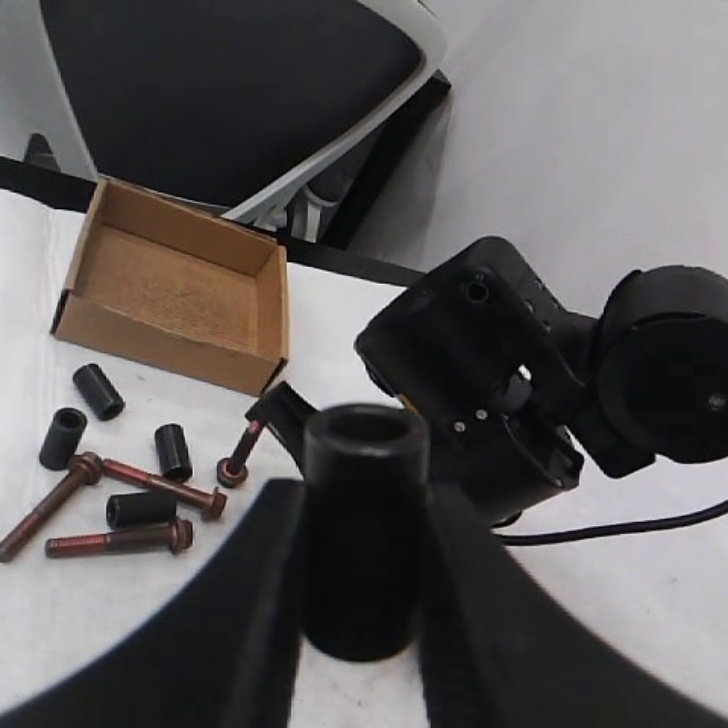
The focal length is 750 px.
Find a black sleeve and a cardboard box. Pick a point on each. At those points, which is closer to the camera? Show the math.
Black sleeve: pixel (366, 584), depth ≈ 10.6 cm
Cardboard box: pixel (164, 348), depth ≈ 49.7 cm
Comparison: 10.6 < 49.7
Closer: black sleeve
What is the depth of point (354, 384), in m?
0.608
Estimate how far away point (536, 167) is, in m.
1.279
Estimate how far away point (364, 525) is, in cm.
10.4
